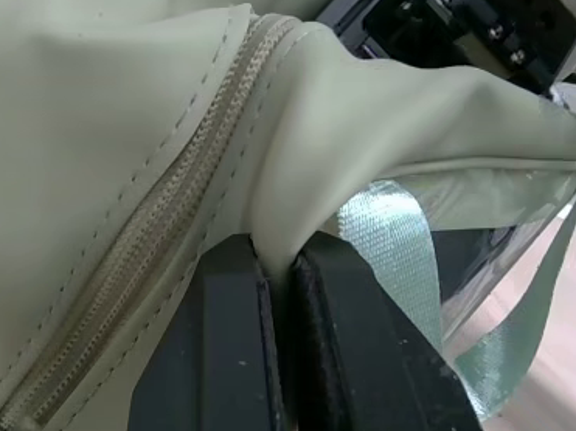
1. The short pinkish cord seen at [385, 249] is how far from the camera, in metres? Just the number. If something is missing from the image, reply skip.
skip
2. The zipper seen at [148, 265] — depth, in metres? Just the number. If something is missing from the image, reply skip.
0.103
